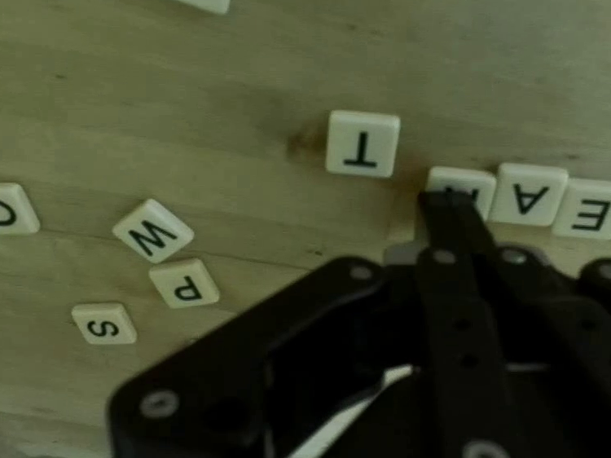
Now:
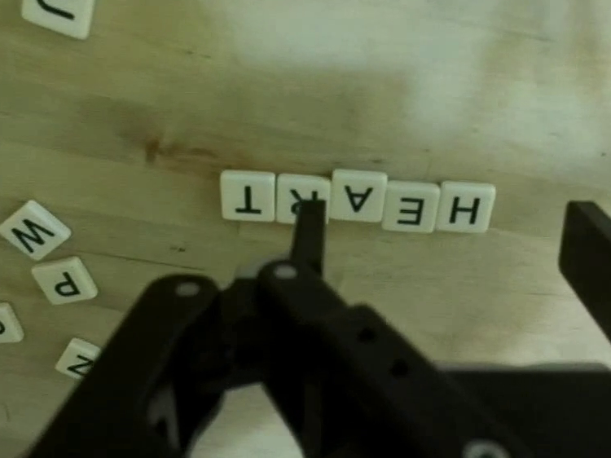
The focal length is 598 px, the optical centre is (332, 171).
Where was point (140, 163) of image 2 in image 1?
[279, 158]
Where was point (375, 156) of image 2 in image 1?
[571, 151]
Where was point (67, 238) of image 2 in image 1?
[190, 240]
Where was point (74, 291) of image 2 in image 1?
[195, 295]
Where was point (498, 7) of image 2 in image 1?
out of view
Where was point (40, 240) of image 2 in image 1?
[160, 243]
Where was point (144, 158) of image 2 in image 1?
[284, 153]
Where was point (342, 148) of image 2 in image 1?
[530, 142]
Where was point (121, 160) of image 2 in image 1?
[257, 156]
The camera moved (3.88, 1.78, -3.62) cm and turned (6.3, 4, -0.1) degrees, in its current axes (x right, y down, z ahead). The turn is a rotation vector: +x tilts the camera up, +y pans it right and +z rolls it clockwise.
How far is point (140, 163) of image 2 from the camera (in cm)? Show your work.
In image 1: (279, 158)
Lens distortion: small
With the camera's turn undone = (279, 158) rotated by (-6.3, -4, 0.1) degrees = (236, 224)
Shift in x = 236 - 140 = 96 px
Pixels from centre = 236 - 332 = -96 px
Depth = (focal length * move right - pixels from centre * move ahead) / shift = (598 * 3.88 - (-96) * (-3.62)) / 96 = (2320.24 - 347.52) / 96 = 1972.72 / 96 = 20.5 cm
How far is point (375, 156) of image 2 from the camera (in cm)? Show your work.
In image 1: (571, 151)
Lens distortion: small
With the camera's turn undone = (571, 151) rotated by (-6.3, -4, 0.1) degrees = (524, 217)
Shift in x = 524 - 375 = 149 px
Pixels from centre = 524 - 332 = 192 px
Depth = (focal length * move right - pixels from centre * move ahead) / shift = (598 * 3.88 - 192 * (-3.62)) / 149 = (2320.24 - (-695.04)) / 149 = 3015.28 / 149 = 20.2 cm
